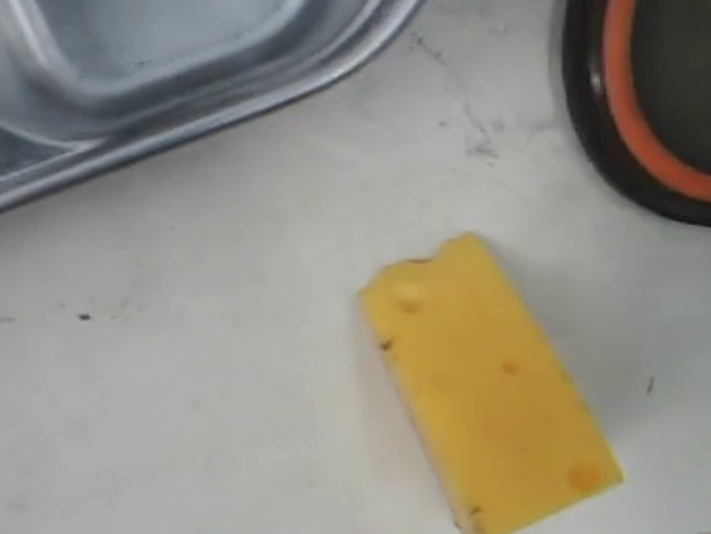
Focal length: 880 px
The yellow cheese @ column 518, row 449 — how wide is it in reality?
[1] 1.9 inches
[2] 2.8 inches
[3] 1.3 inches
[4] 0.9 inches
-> [3]
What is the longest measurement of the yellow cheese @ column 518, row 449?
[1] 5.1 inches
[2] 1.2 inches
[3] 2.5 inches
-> [3]
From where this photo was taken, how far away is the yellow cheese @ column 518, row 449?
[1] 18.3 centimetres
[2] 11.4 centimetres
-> [1]
